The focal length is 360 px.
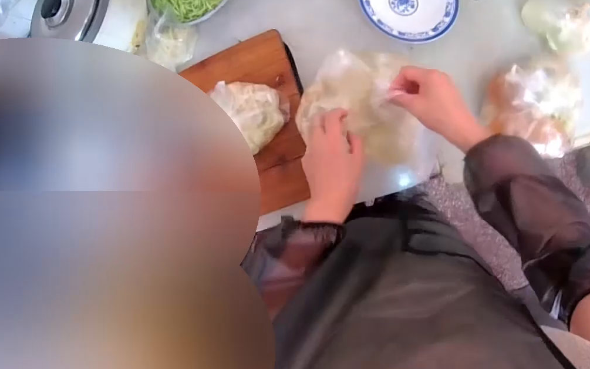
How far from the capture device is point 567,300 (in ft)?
0.935

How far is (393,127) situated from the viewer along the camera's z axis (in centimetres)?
54.5

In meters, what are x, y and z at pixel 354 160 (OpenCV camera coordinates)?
(0.075, -0.031, 0.457)

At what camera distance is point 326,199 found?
0.440 meters

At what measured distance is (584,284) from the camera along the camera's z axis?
26.6 centimetres

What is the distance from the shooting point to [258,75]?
596mm

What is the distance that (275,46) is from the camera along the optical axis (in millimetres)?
596

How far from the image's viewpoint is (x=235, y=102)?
0.550 m

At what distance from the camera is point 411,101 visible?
1.378 ft

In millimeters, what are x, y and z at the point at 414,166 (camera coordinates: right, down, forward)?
(192, -30, 559)

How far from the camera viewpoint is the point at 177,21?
1.926 feet

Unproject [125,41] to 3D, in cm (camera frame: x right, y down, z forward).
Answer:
(-31.6, -24.6, 55.8)

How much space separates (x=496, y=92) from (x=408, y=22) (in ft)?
0.622
